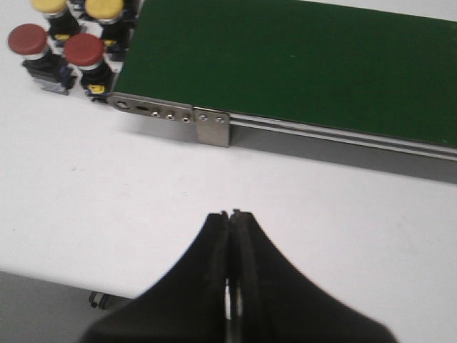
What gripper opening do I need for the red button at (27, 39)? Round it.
Something like 4 cm.

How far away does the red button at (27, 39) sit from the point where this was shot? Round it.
34 cm, roughly.

